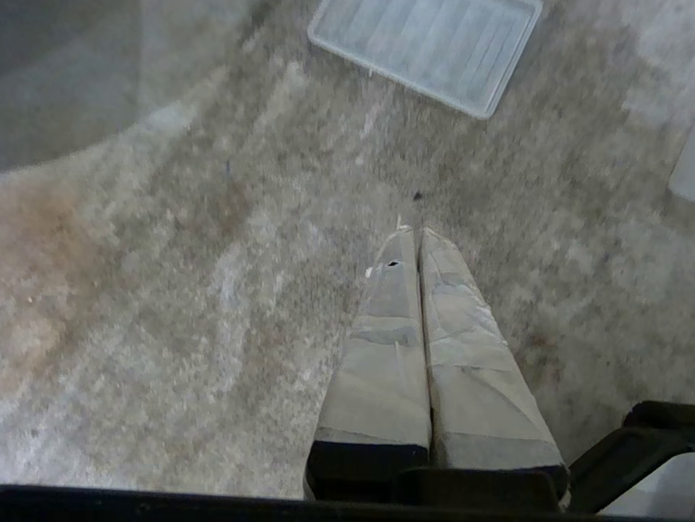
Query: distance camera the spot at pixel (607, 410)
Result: It's 571mm away.
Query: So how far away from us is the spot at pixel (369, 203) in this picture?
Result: Close to 612mm.
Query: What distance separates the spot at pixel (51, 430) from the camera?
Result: I'd estimate 604mm.
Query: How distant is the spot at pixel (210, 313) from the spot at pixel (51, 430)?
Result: About 246mm, straight-line.
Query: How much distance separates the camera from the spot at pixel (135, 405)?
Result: Around 601mm.
